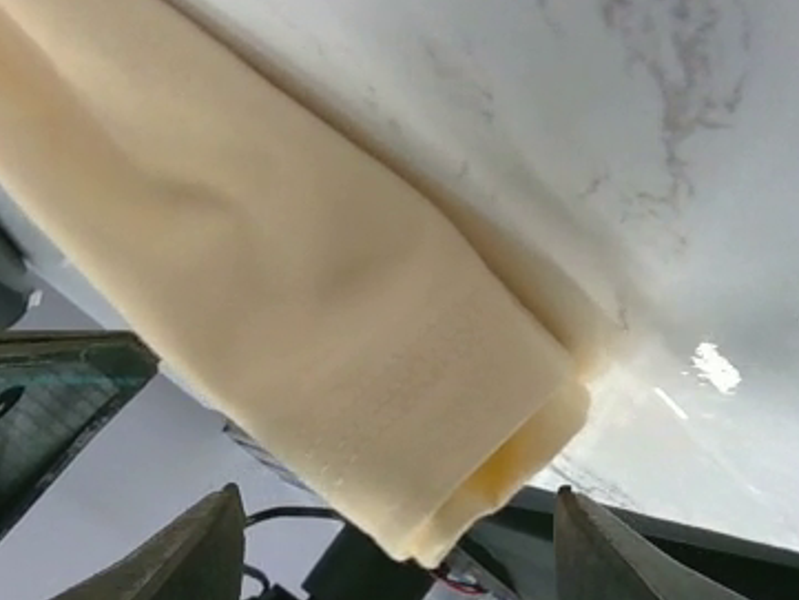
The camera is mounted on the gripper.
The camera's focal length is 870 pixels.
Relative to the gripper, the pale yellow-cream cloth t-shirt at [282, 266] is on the left.
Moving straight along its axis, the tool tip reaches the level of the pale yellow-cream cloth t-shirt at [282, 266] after 0.034 m.
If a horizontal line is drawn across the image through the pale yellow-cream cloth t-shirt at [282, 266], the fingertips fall below it.
